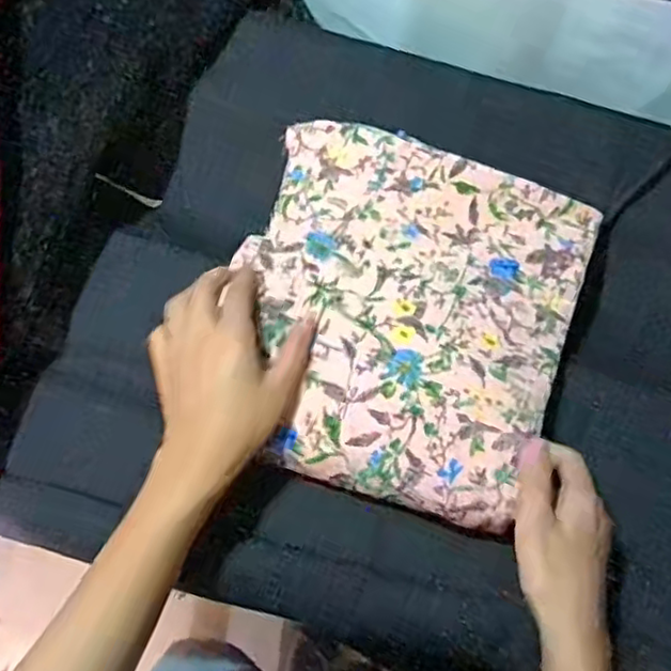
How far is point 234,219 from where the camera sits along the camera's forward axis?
1.965 ft

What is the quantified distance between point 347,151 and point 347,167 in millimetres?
14

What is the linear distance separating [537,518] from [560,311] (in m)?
0.165

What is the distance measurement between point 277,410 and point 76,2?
37.7cm

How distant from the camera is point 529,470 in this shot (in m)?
0.418

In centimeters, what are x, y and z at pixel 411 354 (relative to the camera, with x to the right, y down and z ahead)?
(5.2, 1.3, 47.1)

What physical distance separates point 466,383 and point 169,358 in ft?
0.647

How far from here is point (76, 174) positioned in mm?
499

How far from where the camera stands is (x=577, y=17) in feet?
2.399

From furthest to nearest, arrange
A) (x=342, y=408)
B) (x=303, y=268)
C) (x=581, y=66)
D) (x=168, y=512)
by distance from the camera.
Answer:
(x=581, y=66)
(x=303, y=268)
(x=342, y=408)
(x=168, y=512)

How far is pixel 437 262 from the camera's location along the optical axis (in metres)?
0.513

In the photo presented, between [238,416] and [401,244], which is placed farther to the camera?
[401,244]

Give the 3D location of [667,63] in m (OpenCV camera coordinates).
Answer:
(0.346, -0.284, 0.722)

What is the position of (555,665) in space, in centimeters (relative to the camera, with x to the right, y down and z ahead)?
(12.2, 18.4, 38.6)

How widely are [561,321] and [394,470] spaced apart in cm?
16.9

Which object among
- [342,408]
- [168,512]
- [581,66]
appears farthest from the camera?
[581,66]

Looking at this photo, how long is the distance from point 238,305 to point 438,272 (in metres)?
0.152

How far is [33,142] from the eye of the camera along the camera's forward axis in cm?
48.7

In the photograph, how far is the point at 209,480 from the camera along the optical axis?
420 mm

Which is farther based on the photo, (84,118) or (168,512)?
(84,118)

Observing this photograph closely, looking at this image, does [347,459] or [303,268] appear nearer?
[347,459]

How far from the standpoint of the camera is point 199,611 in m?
1.190

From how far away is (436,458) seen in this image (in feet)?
1.457
